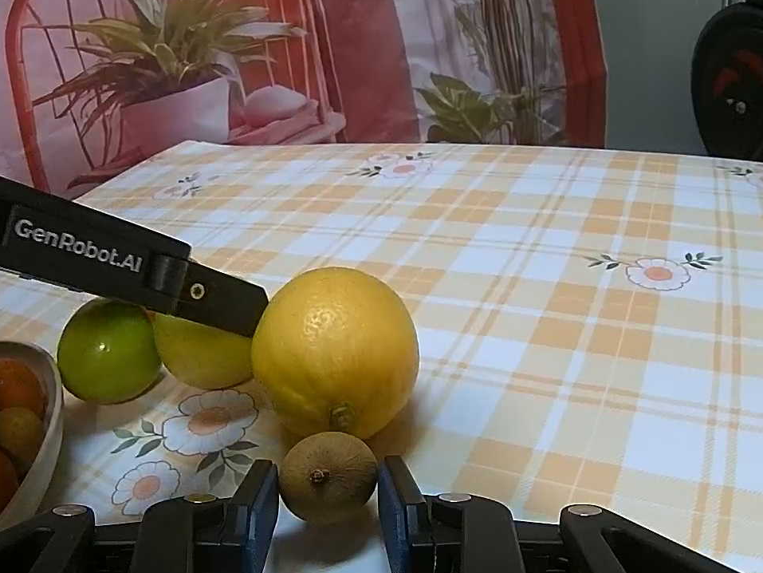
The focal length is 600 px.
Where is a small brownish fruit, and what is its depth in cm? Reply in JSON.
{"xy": [328, 486], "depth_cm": 13.7}
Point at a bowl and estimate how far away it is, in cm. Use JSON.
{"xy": [44, 460], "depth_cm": 19.2}
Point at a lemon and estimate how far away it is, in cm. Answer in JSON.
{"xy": [335, 349], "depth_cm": 17.6}
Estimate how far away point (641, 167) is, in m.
0.35
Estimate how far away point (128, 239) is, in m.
0.14
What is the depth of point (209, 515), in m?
0.10
